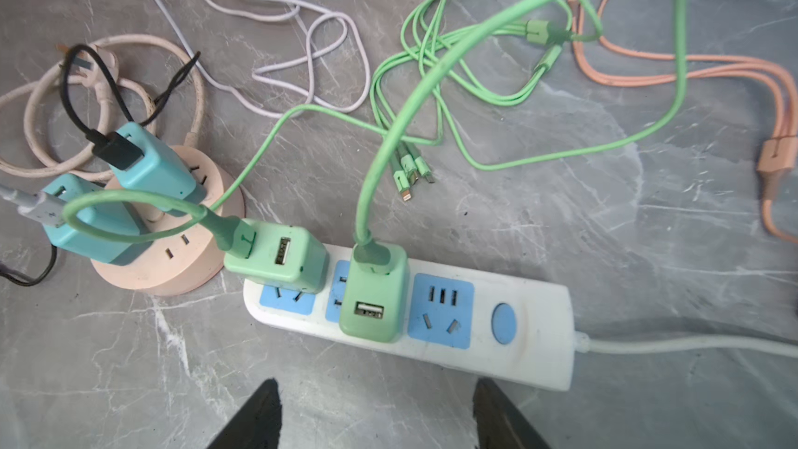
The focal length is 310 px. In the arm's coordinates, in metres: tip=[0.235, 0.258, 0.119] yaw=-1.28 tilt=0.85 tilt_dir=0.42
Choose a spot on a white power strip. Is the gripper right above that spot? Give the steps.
White power strip: pixel (534, 357)
Where the gripper would land: (397, 368)
Gap right in the picture: about 0.073 m
Gap up in the picture: about 0.007 m
Picture right, in the arm's axes = (cos(yaw), sin(yaw)) = (cos(-1.28), sin(-1.28)) = (0.287, -0.958)
Picture up, in the arm's axes = (-sin(yaw), cos(yaw)) = (0.958, 0.287)
Move = gap right * picture right + gap up * picture up = 0.073 * (0.287, -0.958) + 0.007 * (0.958, 0.287) = (0.028, -0.068) m
Target = tip + move = (0.235, 0.258) + (0.028, -0.068) = (0.263, 0.190) m
Distance to move = sqrt(0.028^2 + (-0.068)^2) = 0.074 m
Lined up (within 0.02 m)? 0.074 >= 0.02, so no
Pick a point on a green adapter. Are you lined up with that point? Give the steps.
Green adapter: pixel (287, 260)
Where the gripper would land: (397, 368)
Gap right in the picture: about -0.046 m
Gap up in the picture: about 0.048 m
Picture right, in the arm's axes = (cos(yaw), sin(yaw)) = (cos(-1.28), sin(-1.28)) = (0.287, -0.958)
Picture up, in the arm's axes = (-sin(yaw), cos(yaw)) = (0.958, 0.287)
Move = gap right * picture right + gap up * picture up = -0.046 * (0.287, -0.958) + 0.048 * (0.958, 0.287) = (0.033, 0.058) m
Target = tip + move = (0.235, 0.258) + (0.033, 0.058) = (0.268, 0.316) m
Distance to move = sqrt(0.033^2 + 0.058^2) = 0.067 m
Lined up (within 0.02 m)? 0.067 >= 0.02, so no
